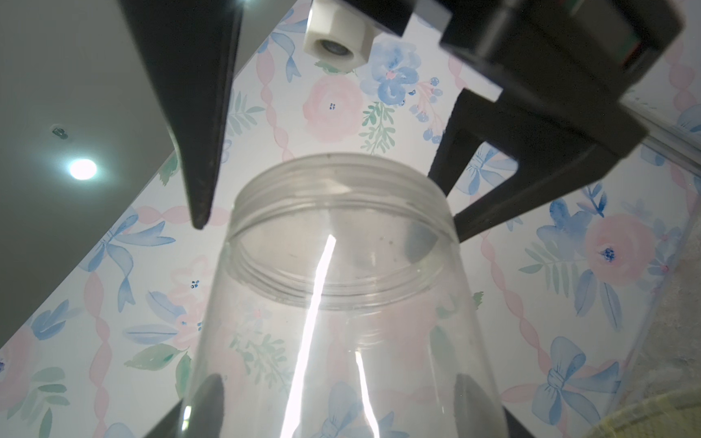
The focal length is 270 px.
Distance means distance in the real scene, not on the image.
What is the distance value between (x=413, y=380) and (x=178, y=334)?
577 millimetres

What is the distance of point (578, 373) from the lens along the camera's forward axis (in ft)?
1.609

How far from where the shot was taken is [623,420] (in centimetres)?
17.6

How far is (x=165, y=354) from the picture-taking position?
484 mm

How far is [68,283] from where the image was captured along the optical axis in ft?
1.666

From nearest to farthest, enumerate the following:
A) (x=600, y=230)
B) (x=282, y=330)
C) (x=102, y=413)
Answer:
(x=282, y=330) → (x=102, y=413) → (x=600, y=230)

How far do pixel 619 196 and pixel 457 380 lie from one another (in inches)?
28.87

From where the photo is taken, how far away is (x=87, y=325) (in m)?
0.489

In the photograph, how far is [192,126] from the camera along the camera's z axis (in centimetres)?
6.0

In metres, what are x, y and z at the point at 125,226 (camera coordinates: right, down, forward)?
(-0.453, 0.015, 0.538)

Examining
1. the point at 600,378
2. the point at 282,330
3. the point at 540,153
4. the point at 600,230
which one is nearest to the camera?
the point at 282,330

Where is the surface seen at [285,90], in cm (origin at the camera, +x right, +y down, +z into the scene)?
(-14.5, -26.6, 61.4)

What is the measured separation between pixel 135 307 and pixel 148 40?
2.023 ft

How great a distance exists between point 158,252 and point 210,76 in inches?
23.49

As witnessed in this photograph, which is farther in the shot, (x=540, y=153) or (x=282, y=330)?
(x=540, y=153)

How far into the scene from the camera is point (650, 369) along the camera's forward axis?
434 mm

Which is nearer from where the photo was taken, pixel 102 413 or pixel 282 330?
pixel 282 330

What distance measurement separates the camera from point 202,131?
62mm

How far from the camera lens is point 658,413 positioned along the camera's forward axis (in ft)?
0.542

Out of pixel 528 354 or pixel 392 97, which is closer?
pixel 528 354

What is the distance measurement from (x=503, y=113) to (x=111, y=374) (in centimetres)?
67.9

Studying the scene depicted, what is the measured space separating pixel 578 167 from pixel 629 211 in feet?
2.259

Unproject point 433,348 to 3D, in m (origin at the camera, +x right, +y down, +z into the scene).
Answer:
(0.019, 0.028, 0.063)
